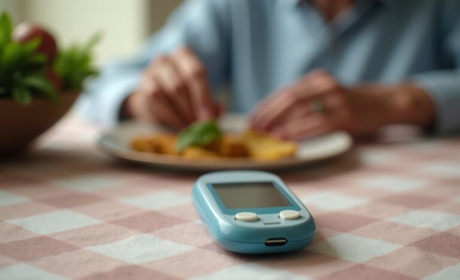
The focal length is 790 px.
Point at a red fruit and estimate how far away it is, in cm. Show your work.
Pixel: (35, 33)
Endpoints: (17, 26), (57, 52)
Size in pixels = √((57 − 17)² + (52 − 26)²) = 48 px
Actual size ≈ 4.8 cm
Distance from the camera = focal length × actual size / size in pixels = 790 × 4.8 / 48 = 79.0 cm
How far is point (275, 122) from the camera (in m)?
0.939
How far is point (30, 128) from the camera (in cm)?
80.6
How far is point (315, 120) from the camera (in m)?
0.920
